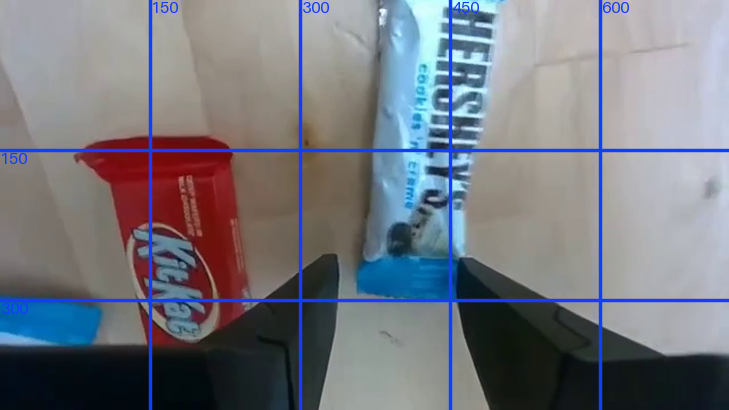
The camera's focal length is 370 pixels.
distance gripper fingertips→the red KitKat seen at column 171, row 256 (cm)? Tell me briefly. Looks like 6.5 cm.
